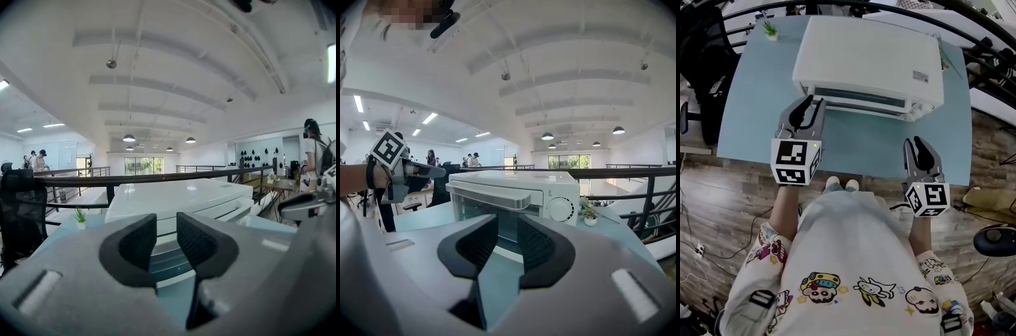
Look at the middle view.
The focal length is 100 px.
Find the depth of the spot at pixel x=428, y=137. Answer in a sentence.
The depth of the spot at pixel x=428, y=137 is 430.4 centimeters.

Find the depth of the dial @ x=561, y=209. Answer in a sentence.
The depth of the dial @ x=561, y=209 is 16.8 centimeters.

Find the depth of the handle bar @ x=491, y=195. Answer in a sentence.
The depth of the handle bar @ x=491, y=195 is 21.1 centimeters.

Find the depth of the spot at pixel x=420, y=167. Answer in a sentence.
The depth of the spot at pixel x=420, y=167 is 20.3 centimeters.

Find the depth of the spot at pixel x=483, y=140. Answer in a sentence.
The depth of the spot at pixel x=483, y=140 is 554.8 centimeters.

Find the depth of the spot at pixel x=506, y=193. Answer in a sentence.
The depth of the spot at pixel x=506, y=193 is 22.8 centimeters.

